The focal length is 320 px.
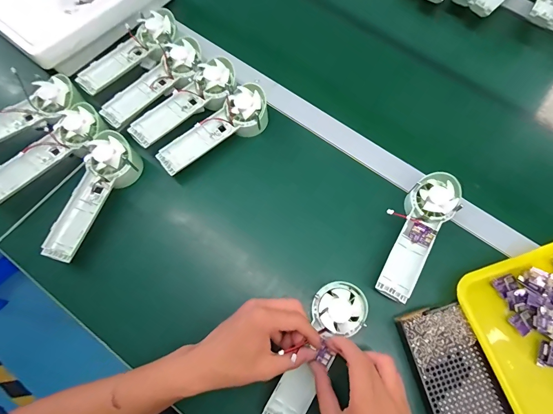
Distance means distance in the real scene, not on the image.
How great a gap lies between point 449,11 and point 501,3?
0.282 feet

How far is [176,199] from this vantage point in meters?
0.486

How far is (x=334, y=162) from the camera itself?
0.522 meters

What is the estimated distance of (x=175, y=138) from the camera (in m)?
0.480

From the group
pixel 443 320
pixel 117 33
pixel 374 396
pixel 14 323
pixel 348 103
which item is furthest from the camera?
pixel 14 323

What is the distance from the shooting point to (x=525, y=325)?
0.381m

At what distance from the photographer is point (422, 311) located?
38.5cm

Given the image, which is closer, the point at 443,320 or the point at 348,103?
the point at 443,320

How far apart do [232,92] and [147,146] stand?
0.144 metres

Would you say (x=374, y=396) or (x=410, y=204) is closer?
(x=374, y=396)

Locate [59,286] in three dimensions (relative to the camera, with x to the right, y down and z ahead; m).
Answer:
(-0.266, 0.099, 0.428)

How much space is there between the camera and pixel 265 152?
1.712 feet

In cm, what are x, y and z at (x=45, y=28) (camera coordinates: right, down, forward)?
(-33.6, -26.3, 51.1)

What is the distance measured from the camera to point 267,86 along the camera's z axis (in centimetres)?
54.0

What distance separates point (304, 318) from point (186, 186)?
0.854 ft

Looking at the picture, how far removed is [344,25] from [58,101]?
0.687 m

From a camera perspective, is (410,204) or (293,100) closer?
(410,204)

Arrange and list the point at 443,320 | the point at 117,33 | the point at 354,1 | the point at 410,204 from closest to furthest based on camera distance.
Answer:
the point at 443,320 → the point at 410,204 → the point at 117,33 → the point at 354,1

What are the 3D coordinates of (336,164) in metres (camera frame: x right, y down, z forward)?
(0.100, -0.069, 0.523)

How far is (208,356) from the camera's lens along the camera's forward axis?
343 millimetres

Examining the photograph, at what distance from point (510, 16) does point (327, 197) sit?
48.1 cm

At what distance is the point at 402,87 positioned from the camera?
92.9cm

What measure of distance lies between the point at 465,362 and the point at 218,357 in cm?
28.7
